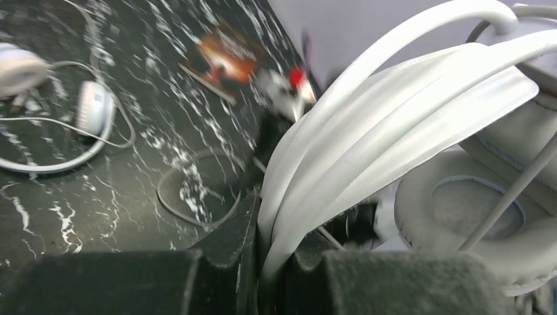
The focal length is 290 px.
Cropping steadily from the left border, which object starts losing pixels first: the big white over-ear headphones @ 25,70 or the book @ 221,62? the big white over-ear headphones
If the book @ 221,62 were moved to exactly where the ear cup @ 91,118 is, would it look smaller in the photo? no
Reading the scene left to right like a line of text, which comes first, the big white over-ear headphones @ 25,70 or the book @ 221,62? the big white over-ear headphones
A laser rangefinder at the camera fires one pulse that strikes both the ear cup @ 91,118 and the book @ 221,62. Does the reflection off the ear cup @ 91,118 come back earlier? yes
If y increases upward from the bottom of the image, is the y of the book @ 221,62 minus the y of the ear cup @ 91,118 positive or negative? positive
